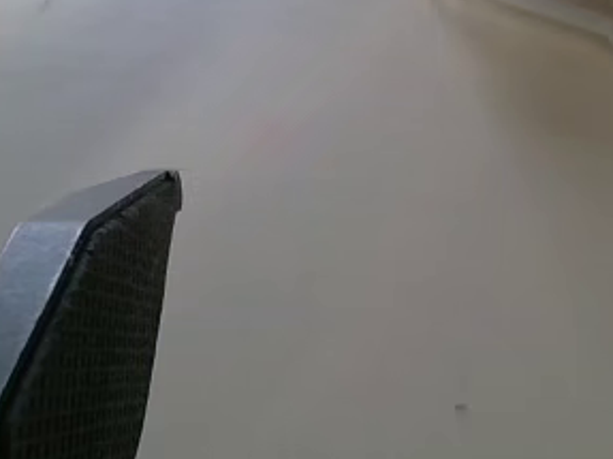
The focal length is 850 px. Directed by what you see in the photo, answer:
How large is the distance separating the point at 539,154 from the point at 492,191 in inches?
0.80

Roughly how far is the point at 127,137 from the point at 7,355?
0.746ft

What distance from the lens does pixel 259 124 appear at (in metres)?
0.281

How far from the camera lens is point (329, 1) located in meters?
0.309

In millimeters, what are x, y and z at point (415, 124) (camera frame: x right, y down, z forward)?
(36, -34, 274)

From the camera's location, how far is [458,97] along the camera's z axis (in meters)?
0.278

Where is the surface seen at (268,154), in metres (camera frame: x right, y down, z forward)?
(-0.012, -0.024, 0.274)

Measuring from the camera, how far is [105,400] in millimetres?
77

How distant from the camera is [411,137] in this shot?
0.890 feet

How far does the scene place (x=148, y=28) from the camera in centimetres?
31.1

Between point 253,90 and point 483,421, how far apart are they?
0.444ft

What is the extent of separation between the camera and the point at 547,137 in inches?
10.41

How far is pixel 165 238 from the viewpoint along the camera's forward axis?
99 millimetres

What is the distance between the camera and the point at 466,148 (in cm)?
26.6

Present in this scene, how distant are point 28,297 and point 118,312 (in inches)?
0.51

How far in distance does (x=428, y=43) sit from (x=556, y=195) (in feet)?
0.246

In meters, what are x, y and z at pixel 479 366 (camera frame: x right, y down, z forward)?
(0.046, 0.036, 0.227)

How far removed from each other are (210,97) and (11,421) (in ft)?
0.778
